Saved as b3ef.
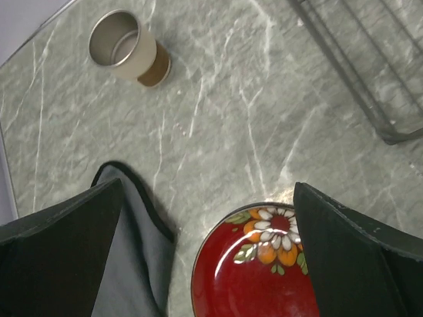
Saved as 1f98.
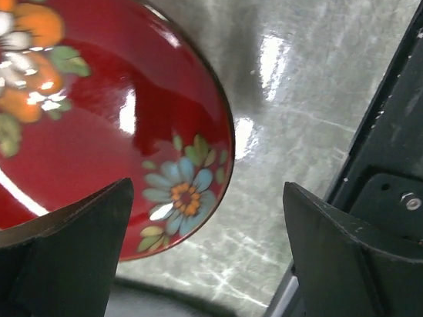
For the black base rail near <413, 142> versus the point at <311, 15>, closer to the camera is the point at <311, 15>.
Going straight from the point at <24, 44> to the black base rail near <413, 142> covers 0.238 meters.
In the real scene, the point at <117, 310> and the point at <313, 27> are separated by 0.266 meters, point to point.
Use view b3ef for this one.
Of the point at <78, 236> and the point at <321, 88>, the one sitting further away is the point at <321, 88>.
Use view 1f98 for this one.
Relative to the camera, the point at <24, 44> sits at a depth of 0.135 meters.
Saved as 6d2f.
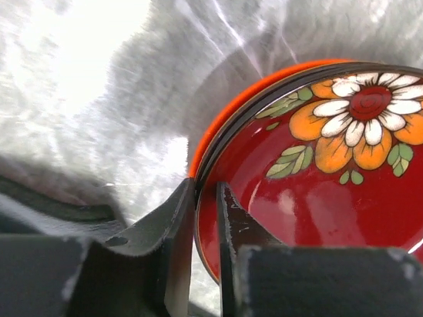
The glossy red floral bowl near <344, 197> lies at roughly 0.168 meters from the camera.
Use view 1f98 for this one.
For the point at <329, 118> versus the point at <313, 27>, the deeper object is the point at <329, 118>.
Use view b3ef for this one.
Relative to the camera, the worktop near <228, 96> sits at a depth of 0.381 meters.
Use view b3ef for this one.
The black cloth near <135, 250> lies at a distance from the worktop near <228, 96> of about 0.222 meters.
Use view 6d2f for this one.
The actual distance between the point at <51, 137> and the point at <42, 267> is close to 0.156 meters.
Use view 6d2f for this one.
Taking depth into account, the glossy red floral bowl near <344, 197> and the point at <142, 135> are 0.120 meters apart.
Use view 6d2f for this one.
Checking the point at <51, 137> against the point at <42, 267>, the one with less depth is the point at <42, 267>.
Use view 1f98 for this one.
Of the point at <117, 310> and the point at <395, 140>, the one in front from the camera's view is the point at <395, 140>.
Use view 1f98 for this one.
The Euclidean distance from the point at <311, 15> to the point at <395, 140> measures 0.105 meters.
